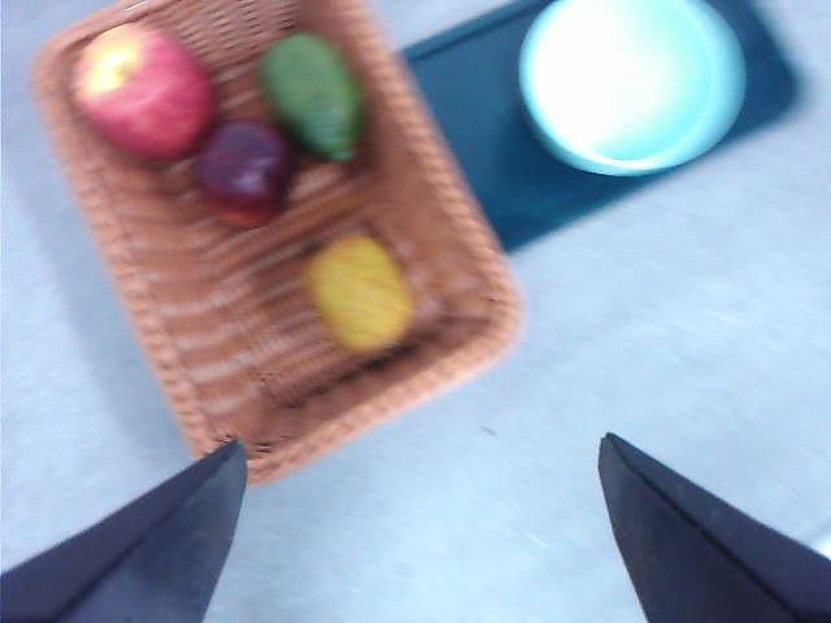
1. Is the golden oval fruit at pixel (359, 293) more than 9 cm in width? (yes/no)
No
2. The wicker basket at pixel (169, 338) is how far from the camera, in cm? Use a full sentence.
The estimated depth of the wicker basket at pixel (169, 338) from the camera is 32.9 cm.
